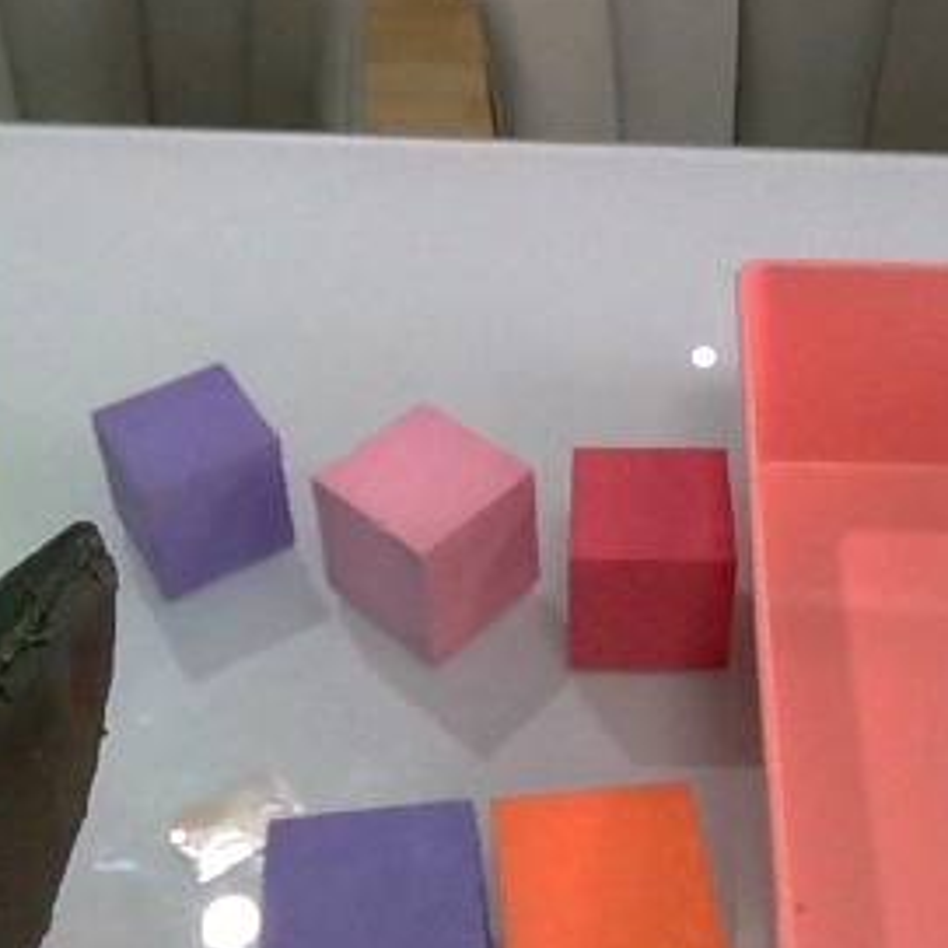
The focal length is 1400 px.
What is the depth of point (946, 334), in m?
0.593
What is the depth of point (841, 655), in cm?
53.8
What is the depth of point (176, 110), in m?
1.165
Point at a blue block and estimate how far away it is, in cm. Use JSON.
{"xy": [197, 460], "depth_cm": 55.2}
